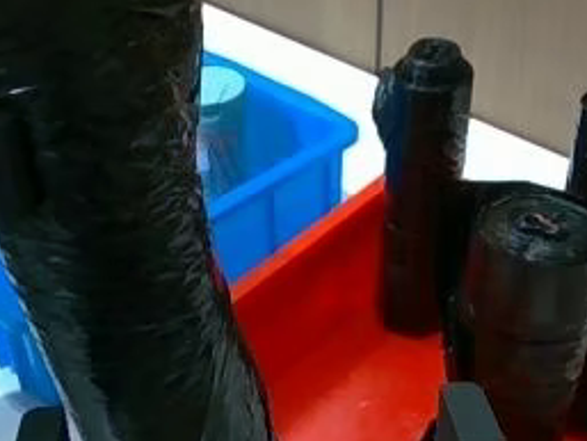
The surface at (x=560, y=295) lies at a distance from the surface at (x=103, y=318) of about 7 in.
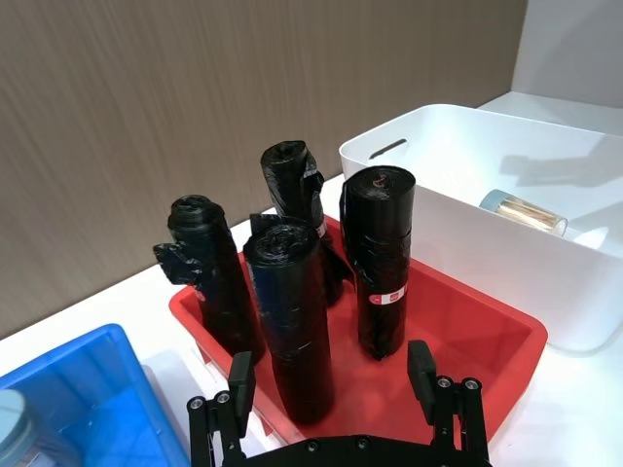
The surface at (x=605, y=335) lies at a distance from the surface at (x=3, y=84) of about 21 in.
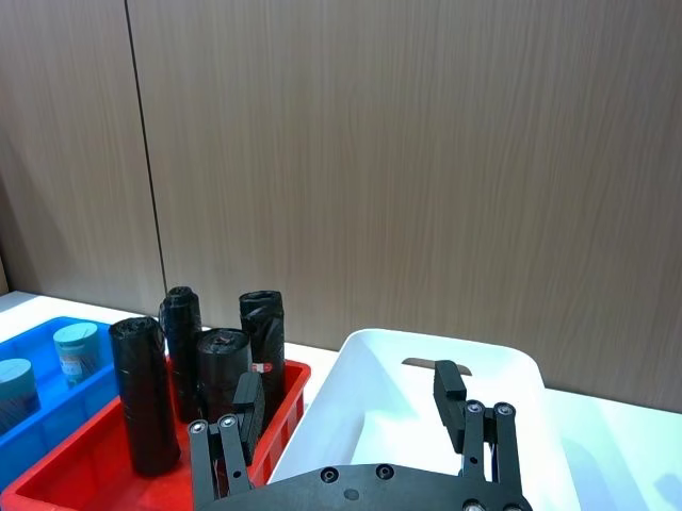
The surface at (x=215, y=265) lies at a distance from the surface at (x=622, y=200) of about 22 in.
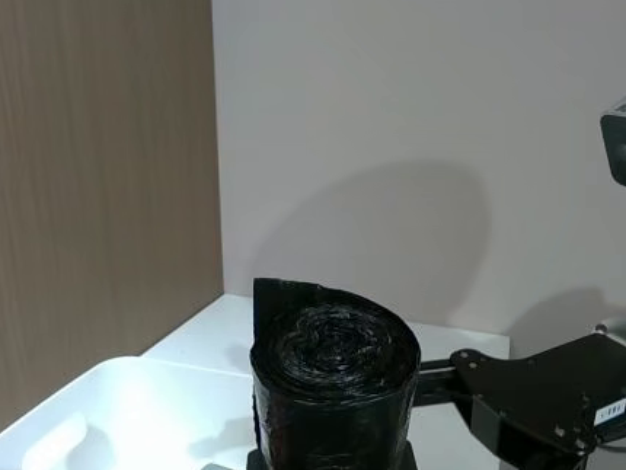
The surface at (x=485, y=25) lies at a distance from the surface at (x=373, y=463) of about 29 in.
